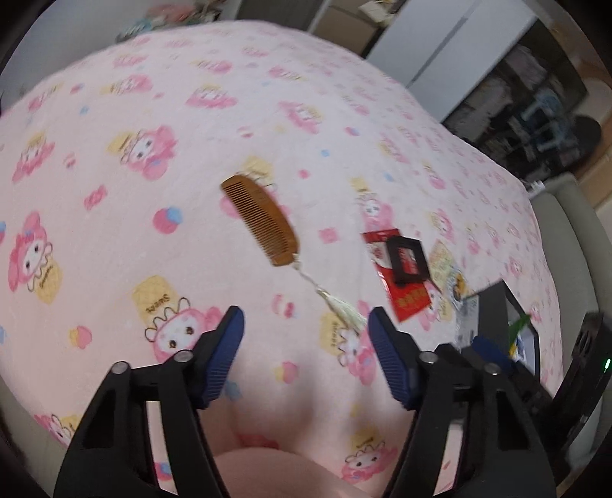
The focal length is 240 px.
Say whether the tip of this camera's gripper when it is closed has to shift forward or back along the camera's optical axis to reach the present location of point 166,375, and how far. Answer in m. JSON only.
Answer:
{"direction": "back", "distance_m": 0.071}

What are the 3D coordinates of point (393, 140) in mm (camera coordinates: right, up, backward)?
(223, 272, -511)

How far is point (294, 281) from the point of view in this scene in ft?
0.809

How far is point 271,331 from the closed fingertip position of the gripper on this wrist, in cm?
9.8

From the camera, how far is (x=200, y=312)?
19.2 cm

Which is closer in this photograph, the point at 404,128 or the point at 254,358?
the point at 254,358

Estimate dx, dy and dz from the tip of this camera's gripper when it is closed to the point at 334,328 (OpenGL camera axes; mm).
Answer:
(33, -50, -114)

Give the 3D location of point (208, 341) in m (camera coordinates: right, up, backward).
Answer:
(-0.037, -0.036, -0.082)

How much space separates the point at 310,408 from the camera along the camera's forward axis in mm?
198

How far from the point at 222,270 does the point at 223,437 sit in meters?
0.163

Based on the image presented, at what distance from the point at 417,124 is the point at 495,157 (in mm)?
1506

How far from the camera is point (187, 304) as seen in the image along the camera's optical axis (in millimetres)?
188

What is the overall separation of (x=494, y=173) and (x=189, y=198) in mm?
1299

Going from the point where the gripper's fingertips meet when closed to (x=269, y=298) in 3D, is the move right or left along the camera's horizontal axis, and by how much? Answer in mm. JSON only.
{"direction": "left", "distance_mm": 34}

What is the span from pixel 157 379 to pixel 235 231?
19.0 cm

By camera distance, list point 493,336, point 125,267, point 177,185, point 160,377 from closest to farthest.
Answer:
point 160,377
point 125,267
point 177,185
point 493,336

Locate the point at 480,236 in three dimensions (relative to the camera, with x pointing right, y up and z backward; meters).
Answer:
(0.508, 0.039, -0.538)

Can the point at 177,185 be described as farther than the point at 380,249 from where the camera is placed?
No

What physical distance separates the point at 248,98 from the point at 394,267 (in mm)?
375

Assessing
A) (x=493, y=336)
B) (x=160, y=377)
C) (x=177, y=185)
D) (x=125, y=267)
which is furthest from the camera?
(x=493, y=336)

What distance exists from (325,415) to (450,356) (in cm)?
15.0

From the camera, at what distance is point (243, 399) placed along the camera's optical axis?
0.577 feet

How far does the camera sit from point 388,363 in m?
0.085

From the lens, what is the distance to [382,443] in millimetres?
209

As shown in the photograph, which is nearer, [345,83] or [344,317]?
[344,317]

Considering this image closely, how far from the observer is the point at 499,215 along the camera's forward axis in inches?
27.04

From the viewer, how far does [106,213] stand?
177 mm
